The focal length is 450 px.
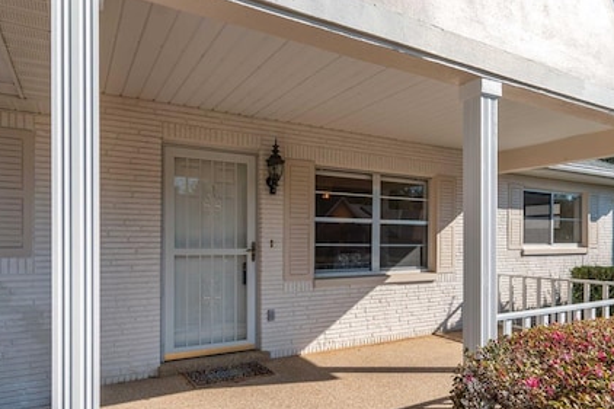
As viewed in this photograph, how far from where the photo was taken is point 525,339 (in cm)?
276

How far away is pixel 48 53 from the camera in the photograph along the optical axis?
120 inches

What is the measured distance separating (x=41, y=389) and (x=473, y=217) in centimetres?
414

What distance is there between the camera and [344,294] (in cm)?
584

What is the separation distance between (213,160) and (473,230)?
3.09 m

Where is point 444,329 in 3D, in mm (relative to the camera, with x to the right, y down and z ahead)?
(2104, 1917, 6764)

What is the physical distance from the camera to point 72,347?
6.05ft

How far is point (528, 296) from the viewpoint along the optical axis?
25.9ft

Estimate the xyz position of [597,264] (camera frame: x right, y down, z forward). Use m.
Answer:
(5.85, 1.21, 8.94)

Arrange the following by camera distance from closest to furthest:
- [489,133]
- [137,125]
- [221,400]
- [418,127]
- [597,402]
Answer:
1. [597,402]
2. [489,133]
3. [221,400]
4. [137,125]
5. [418,127]

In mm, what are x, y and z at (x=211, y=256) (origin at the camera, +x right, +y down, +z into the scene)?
(-1084, 605, 5158)

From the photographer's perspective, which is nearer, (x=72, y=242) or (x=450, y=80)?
(x=72, y=242)

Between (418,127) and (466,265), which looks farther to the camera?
(418,127)

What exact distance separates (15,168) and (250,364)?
119 inches

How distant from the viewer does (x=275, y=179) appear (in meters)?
5.29

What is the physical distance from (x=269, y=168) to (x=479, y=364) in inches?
135

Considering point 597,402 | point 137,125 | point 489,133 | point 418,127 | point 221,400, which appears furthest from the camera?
point 418,127

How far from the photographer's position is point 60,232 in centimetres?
186

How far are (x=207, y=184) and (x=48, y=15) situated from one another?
9.13 feet

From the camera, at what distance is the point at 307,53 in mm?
3481

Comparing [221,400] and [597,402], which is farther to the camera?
[221,400]

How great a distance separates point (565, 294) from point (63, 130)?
899 centimetres

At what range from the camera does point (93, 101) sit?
6.40ft
